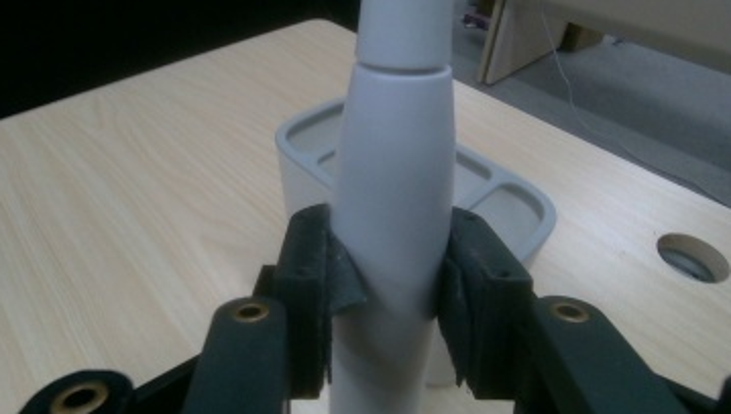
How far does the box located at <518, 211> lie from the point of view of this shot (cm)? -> 23.2
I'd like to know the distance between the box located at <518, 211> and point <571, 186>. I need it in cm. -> 20.3
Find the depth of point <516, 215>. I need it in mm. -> 233
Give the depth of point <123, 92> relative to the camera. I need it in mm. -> 477
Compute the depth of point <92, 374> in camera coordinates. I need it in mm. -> 59
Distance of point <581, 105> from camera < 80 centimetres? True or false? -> False.
